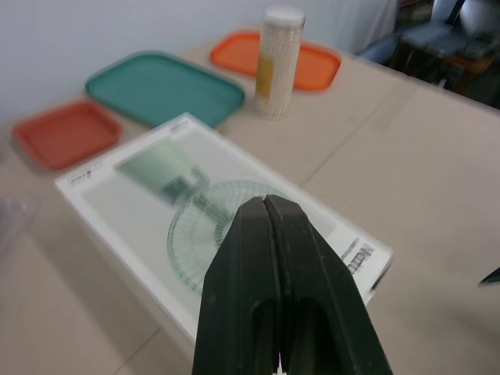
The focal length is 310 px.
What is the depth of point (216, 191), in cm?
26.6
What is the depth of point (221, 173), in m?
0.280
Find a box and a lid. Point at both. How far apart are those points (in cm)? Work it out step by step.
Box: at (157, 199), depth ≈ 25.7 cm
Lid: at (276, 15), depth ≈ 38.5 cm
Difference across the image ≈ 25.2 cm
Depth difference = 38.5 − 25.7 = 12.8 cm
Straight-line distance = √(difference across the image² + depth difference²) = √(25.2² + 12.8²) = 28.3 cm
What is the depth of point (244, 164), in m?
0.288
